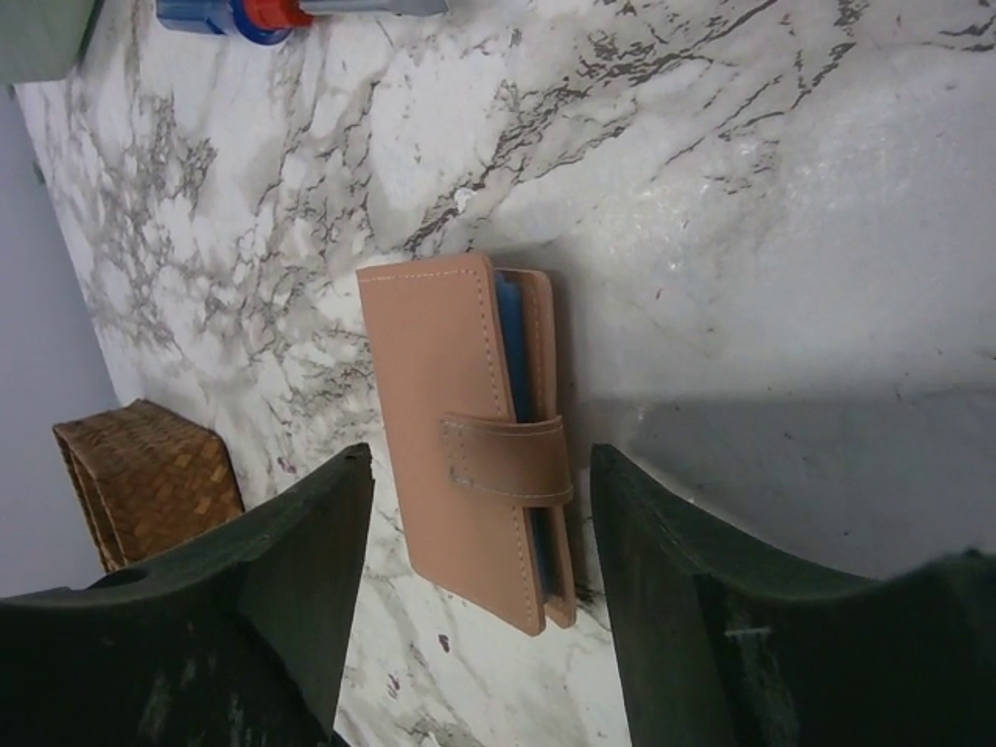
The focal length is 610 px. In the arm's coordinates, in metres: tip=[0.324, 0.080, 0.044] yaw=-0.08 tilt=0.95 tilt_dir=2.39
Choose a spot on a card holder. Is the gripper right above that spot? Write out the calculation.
Card holder: pixel (483, 478)
Where the gripper would land: (500, 449)
Error right in the picture ≈ -0.007 m
Error up in the picture ≈ -0.011 m
Picture right, in the arm's axes = (cos(yaw), sin(yaw)) = (cos(-0.08), sin(-0.08)) = (0.997, -0.080)
Picture up, in the arm's axes = (-sin(yaw), cos(yaw)) = (0.080, 0.997)
Move = error right · picture right + error up · picture up = -0.007 · (0.997, -0.080) + (-0.011) · (0.080, 0.997) = (-0.008, -0.010) m
Goal = tip + move = (0.324, 0.080) + (-0.008, -0.010) = (0.316, 0.070) m
Distance to move = √((-0.008)² + (-0.010)²) = 0.013 m
Lined up (within 0.02 m)? 0.013 < 0.02, so yes
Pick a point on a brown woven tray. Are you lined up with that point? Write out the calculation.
Brown woven tray: pixel (150, 473)
Where the gripper would land: (500, 449)
Error right in the picture ≈ -0.320 m
Error up in the picture ≈ -0.120 m
Picture right, in the arm's axes = (cos(yaw), sin(yaw)) = (cos(-0.08), sin(-0.08)) = (0.997, -0.080)
Picture up, in the arm's axes = (-sin(yaw), cos(yaw)) = (0.080, 0.997)
Move = error right · picture right + error up · picture up = -0.320 · (0.997, -0.080) + (-0.120) · (0.080, 0.997) = (-0.329, -0.094) m
Goal = tip + move = (0.324, 0.080) + (-0.329, -0.094) = (-0.005, -0.014) m
Distance to move = √((-0.329)² + (-0.094)²) = 0.342 m
Lined up (within 0.02 m)? 0.342 ≥ 0.02, so no
